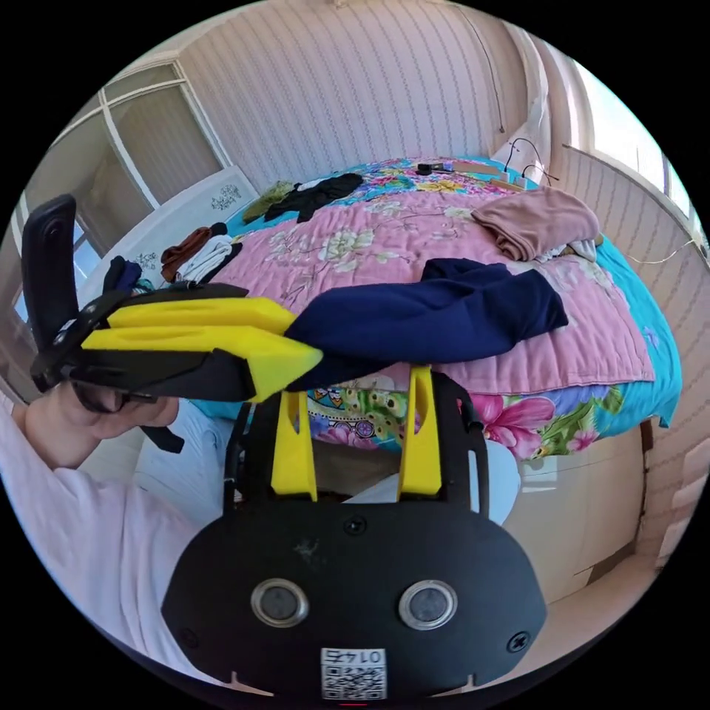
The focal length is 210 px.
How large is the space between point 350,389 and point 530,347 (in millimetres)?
336

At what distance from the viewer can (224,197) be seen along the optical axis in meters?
1.393

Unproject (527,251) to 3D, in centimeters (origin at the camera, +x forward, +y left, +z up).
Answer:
(36.0, -42.2, 27.2)

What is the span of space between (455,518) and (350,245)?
69.6 centimetres

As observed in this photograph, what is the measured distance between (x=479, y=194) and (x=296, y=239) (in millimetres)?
866

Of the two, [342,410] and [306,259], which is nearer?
[342,410]

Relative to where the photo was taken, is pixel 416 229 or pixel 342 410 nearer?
pixel 342 410

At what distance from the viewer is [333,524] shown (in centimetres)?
4.4

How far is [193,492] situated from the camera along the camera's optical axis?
287 millimetres

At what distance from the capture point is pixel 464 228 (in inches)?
19.99

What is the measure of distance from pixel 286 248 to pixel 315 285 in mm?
367

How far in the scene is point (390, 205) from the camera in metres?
0.678

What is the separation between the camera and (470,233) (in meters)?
0.486

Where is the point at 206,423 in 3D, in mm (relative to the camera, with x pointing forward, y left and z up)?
(499, 436, -177)

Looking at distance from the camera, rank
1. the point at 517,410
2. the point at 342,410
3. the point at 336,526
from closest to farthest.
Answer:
1. the point at 336,526
2. the point at 517,410
3. the point at 342,410

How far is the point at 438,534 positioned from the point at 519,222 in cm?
72.7

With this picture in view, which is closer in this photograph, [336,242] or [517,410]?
[517,410]

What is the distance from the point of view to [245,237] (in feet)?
3.323

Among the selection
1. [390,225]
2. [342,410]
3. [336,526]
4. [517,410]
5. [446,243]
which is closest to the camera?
[336,526]

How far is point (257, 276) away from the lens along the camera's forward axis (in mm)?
667

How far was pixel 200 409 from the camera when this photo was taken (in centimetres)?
51.7

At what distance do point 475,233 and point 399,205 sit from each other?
13.43 inches

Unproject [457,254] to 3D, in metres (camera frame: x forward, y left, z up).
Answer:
(0.442, -0.254, 0.272)
